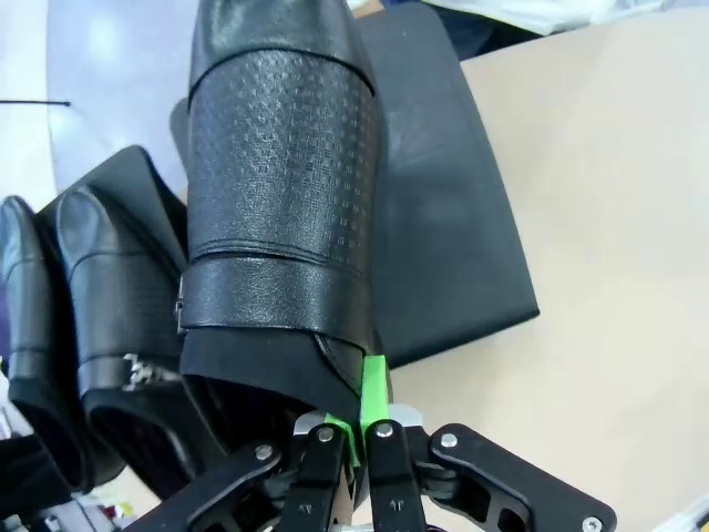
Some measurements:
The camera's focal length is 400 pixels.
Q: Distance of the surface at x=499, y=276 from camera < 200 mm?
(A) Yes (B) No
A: (B) No
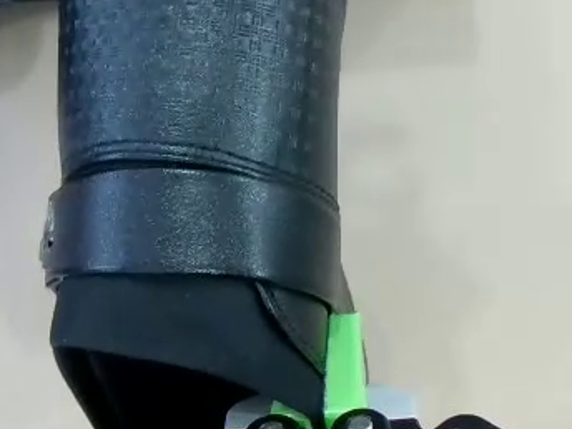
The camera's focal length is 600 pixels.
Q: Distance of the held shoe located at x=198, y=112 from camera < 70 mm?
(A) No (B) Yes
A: (A) No
